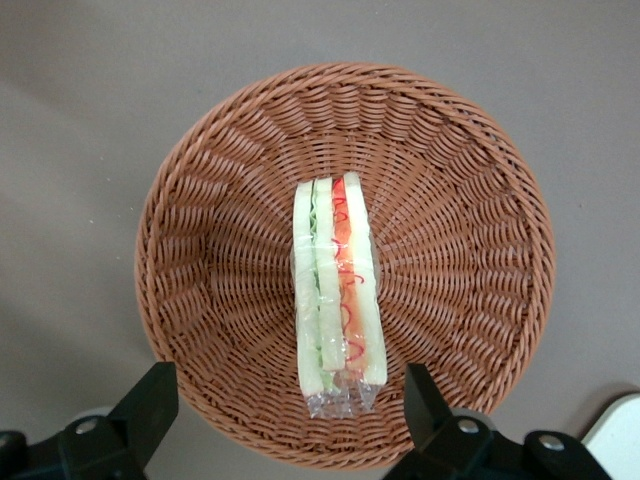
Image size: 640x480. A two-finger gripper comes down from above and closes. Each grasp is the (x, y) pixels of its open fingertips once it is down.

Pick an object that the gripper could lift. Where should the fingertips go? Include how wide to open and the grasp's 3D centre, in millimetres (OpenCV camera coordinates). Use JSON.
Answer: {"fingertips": [[270, 339], [409, 317]], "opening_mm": 82, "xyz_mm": [10, 49, 227]}

